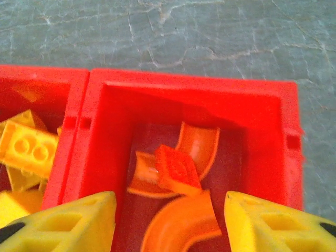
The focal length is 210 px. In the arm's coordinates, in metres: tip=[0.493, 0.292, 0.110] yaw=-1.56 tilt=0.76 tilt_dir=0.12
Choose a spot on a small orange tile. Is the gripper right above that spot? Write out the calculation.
Small orange tile: at (178, 169)
Going straight down, the gripper lands at: (179, 196)
Offset right in the image ≈ 0.000 m
Offset up in the image ≈ 0.019 m
Image right, in the arm's axes = (cos(yaw), sin(yaw)) = (cos(-1.56), sin(-1.56)) = (0.011, -1.000)
Image up, in the arm's axes = (-sin(yaw), cos(yaw)) = (1.000, 0.011)
Move = offset right * image right + offset up * image up = 0.000 * (0.011, -1.000) + 0.019 * (1.000, 0.011) = (0.019, 0.000) m
Target = tip + move = (0.493, 0.292) + (0.019, 0.000) = (0.512, 0.292) m
Distance to move = sqrt(0.019^2 + 0.000^2) = 0.019 m
Lined up (within 0.02 m)? 0.019 < 0.02, so yes
